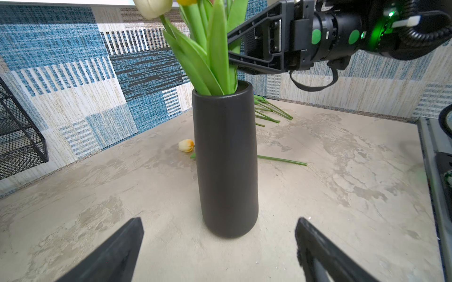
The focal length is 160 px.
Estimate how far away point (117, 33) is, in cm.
50.0
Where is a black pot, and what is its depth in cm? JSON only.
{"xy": [223, 115], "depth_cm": 16.2}
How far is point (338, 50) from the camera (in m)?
0.207
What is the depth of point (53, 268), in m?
0.243
